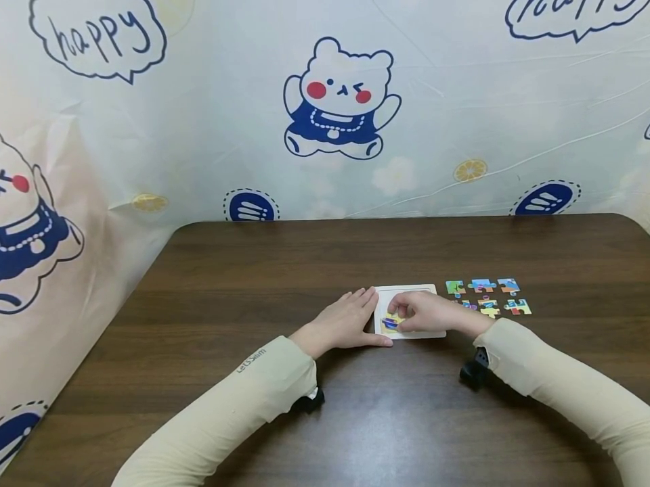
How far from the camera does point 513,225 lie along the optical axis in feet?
2.152

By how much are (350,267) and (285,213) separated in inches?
8.83

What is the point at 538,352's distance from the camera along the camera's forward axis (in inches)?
12.87

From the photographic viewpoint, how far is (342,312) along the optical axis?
17.91 inches

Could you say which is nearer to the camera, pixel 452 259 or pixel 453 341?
pixel 453 341

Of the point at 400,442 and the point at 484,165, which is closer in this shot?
the point at 400,442

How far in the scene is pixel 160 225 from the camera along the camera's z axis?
73.3 cm

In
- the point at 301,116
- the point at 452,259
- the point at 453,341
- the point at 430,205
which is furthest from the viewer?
the point at 430,205

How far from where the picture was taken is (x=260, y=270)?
0.629 meters

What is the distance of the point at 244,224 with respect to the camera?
30.44 inches

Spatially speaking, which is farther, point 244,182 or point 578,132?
point 244,182

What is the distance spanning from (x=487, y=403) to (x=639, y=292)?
14.54 inches

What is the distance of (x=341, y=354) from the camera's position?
476mm

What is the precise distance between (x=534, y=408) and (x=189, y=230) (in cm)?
75.4

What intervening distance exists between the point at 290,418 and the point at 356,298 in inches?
7.96

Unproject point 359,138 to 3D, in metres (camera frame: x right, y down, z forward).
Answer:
(0.063, -0.206, 0.559)

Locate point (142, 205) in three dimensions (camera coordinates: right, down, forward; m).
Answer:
(-0.343, -0.080, 0.674)

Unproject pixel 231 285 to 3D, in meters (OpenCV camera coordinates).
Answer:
(-0.165, 0.085, 0.608)

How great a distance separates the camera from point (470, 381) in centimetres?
40.2

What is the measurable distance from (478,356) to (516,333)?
56 millimetres

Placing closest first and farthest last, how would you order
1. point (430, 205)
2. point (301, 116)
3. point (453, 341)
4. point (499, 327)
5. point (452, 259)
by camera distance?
point (499, 327) < point (453, 341) < point (301, 116) < point (452, 259) < point (430, 205)

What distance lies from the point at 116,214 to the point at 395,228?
535mm

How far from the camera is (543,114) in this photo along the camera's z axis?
461 mm
